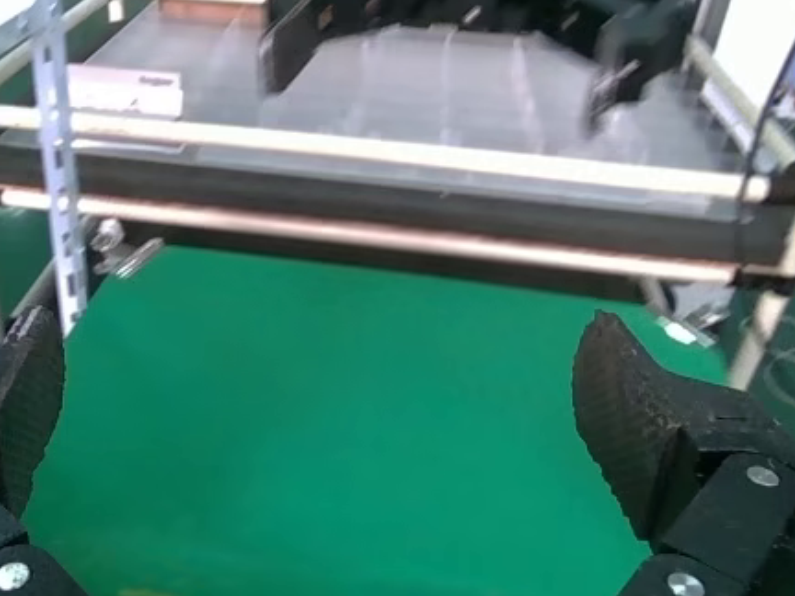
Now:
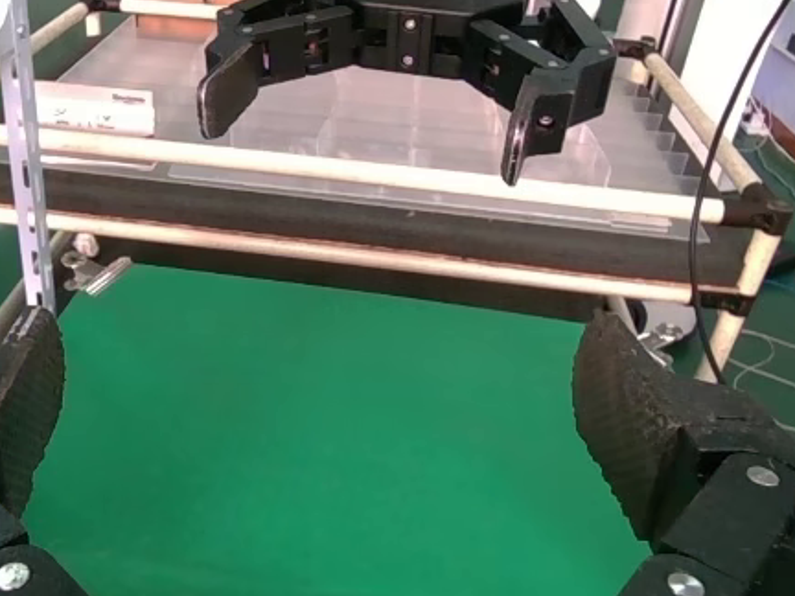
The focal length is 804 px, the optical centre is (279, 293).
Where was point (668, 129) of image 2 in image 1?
[705, 108]
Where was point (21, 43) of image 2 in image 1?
[53, 20]
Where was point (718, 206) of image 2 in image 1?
[762, 184]
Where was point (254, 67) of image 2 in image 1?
[311, 24]
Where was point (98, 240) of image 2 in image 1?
[124, 225]
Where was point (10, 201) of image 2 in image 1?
[39, 184]
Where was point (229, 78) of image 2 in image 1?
[289, 32]
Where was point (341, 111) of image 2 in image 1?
[369, 93]
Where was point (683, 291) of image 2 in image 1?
[724, 271]
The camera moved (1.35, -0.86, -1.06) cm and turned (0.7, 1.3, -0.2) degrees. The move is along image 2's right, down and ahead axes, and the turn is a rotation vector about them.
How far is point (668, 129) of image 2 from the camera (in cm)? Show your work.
Same point in image 1: (705, 108)
Lens distortion: small
Without the rotation = (705, 108) rotated by (-0.7, -1.3, 0.2) degrees = (681, 122)
Disparity in x = 681 − 668 = 13 px
Pixels from centre = 681 − 279 = 402 px
Depth = (focal length × move right − pixels from centre × move ahead) ÷ disparity = (804 × 1.35 − 402 × (-1.06)) ÷ 13 = (1085.4 − (-426.12)) ÷ 13 = 1511.52 ÷ 13 = 116.3 cm
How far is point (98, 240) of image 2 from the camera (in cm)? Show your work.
Same point in image 1: (124, 225)
Lens distortion: small
Without the rotation = (124, 225) rotated by (-0.7, -1.3, 0.2) degrees = (105, 234)
Disparity in x = 105 − 98 = 7 px, too small to triangulate
Depth ≈ 111.5 cm
